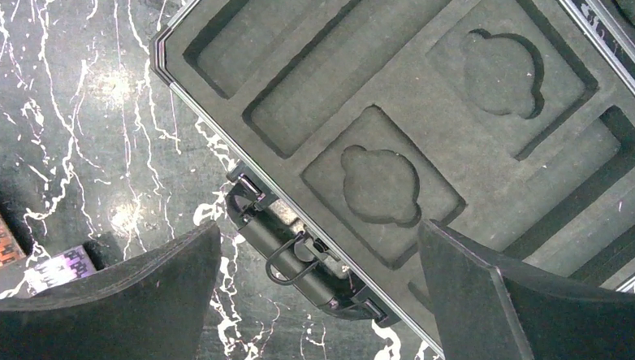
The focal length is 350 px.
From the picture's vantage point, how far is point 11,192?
0.293m

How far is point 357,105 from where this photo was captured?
0.216m

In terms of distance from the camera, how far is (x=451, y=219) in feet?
0.760

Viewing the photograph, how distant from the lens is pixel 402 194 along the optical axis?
246 mm

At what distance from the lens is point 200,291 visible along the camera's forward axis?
12.4cm

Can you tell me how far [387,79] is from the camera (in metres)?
0.213

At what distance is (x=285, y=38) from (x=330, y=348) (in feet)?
0.835

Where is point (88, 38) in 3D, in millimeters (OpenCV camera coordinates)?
(-174, -107, 268)

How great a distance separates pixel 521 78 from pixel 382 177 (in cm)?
11.3

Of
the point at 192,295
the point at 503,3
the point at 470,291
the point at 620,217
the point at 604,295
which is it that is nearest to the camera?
the point at 604,295

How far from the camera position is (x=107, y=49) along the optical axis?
0.269 metres

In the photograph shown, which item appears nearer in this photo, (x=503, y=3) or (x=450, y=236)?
(x=450, y=236)

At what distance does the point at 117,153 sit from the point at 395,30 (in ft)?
0.758

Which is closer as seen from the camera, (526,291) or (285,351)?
(526,291)

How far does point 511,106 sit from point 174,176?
0.255 metres

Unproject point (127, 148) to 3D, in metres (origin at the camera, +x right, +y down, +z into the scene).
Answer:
(-0.152, -0.025, 0.282)

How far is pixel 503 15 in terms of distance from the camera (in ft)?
0.707

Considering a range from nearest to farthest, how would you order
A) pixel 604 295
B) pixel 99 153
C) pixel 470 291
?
pixel 604 295 → pixel 470 291 → pixel 99 153

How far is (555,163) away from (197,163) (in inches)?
10.40

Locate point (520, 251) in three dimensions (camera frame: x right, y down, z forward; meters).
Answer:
(0.139, 0.049, 0.236)

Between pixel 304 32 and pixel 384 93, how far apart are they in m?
0.060

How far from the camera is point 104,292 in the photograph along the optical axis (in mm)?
76

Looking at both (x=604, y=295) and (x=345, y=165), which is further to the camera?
(x=345, y=165)
